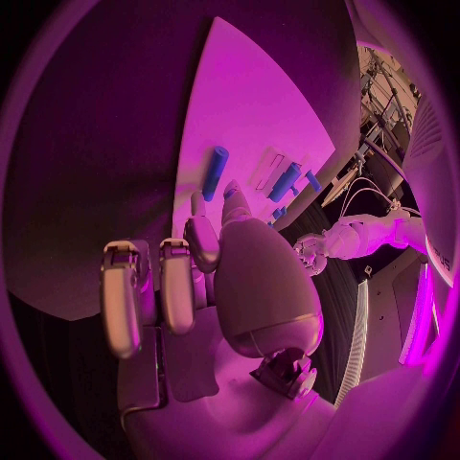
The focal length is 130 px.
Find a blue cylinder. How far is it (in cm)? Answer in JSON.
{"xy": [287, 179], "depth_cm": 17.9}
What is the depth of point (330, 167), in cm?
35.6
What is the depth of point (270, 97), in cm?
9.4
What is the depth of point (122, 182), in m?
0.090
